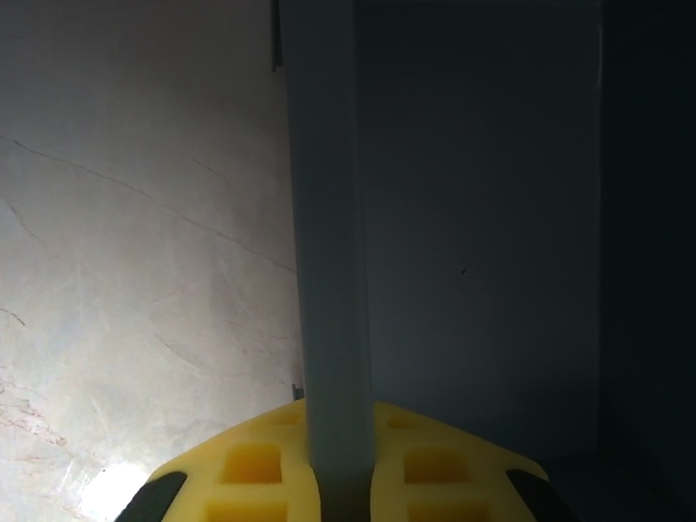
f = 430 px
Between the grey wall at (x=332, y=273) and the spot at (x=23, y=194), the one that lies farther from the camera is the spot at (x=23, y=194).
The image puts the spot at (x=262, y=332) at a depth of 0.175 metres.
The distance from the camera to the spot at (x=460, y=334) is 0.179 metres.
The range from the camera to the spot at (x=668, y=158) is 0.156 metres.
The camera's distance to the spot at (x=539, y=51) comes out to 0.176 metres.
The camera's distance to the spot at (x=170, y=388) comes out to 0.172 metres.
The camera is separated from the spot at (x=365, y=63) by 0.165 metres.
